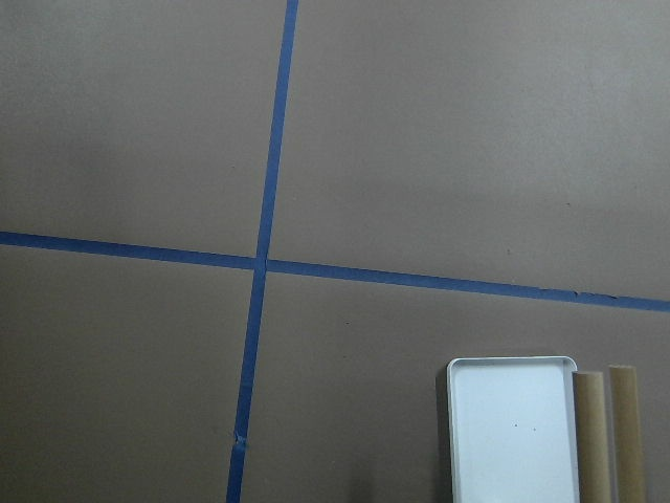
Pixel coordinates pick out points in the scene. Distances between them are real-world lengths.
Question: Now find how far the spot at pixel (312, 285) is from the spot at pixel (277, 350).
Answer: 5.7 centimeters

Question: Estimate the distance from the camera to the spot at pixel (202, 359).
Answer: 37.0 centimeters

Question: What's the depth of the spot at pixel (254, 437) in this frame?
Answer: 36.3 centimeters

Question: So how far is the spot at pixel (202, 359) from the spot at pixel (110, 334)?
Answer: 7.1 centimeters

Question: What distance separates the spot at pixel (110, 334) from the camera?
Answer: 36.6 centimeters

